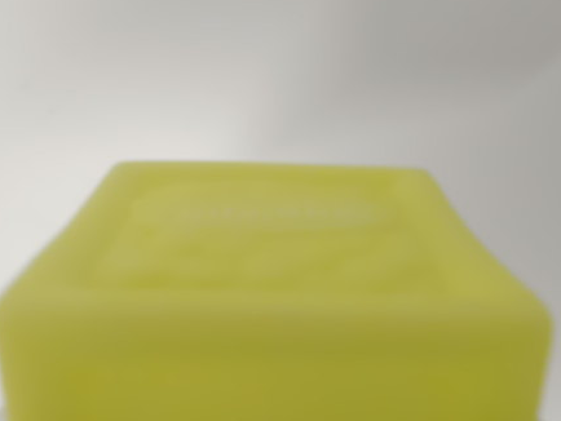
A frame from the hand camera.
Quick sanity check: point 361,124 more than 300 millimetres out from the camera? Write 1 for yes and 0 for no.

0

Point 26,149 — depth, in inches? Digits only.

8.5

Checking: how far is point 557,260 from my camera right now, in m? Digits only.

0.232

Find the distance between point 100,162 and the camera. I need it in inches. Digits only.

8.6

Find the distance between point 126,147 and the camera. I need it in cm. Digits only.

21.7

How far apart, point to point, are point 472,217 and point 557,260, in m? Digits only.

0.035

